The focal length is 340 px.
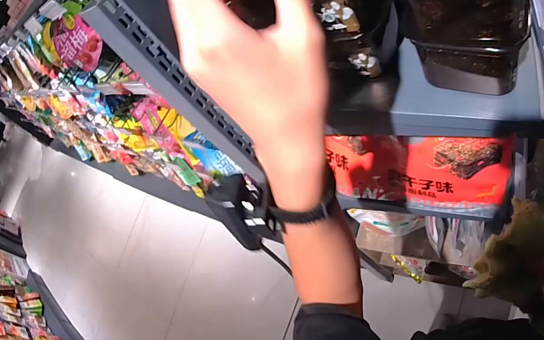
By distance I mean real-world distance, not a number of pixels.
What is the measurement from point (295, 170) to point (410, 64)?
19.7 cm

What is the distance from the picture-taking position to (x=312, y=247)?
30.0cm

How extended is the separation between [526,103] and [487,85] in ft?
0.142

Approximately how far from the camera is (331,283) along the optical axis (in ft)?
1.077

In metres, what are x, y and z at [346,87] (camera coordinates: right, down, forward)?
(0.078, -0.088, 0.342)

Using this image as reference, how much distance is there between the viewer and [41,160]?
4984 mm

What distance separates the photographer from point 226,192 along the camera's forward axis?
25.4cm

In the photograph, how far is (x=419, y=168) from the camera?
452 millimetres

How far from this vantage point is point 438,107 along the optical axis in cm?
28.4

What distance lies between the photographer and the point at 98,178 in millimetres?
3473

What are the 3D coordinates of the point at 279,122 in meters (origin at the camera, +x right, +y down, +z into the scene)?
(0.004, -0.028, 0.199)

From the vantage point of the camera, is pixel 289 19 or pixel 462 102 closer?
pixel 289 19

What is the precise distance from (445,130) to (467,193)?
21.4 centimetres

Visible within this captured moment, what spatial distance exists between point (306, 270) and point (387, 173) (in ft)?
0.825

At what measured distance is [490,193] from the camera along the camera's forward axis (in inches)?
17.05

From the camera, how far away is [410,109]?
0.301m

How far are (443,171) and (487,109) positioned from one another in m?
0.186

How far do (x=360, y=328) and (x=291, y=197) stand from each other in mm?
179

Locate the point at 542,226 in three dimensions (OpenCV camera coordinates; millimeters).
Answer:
(253, 59, 239)
